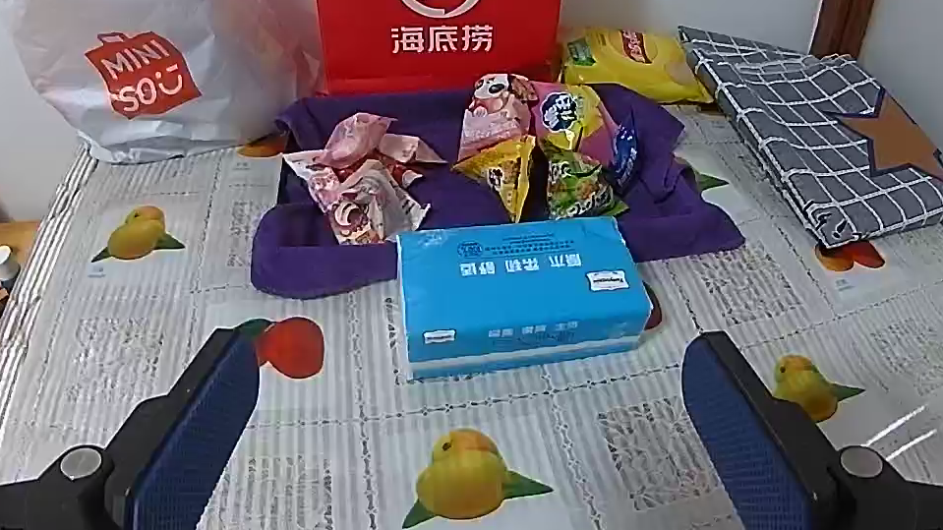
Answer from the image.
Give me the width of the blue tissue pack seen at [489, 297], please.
9.4 cm, roughly.
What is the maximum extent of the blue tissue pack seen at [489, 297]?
About 15.3 cm, I think.
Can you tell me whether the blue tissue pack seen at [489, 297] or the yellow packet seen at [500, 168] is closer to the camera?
The blue tissue pack, it seems.
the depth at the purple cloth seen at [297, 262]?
Close to 41.6 cm.
